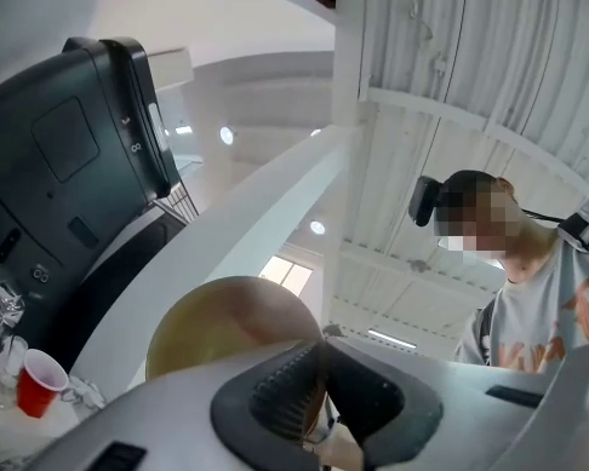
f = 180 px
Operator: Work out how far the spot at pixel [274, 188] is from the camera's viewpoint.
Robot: 0.71 metres.
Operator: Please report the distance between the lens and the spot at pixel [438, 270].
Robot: 2.04 metres.
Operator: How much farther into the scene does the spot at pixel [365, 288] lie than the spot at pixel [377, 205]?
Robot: 1.10 metres.
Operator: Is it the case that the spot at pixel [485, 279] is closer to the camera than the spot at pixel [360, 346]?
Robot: No.
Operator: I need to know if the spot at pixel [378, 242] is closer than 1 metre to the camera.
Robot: No.
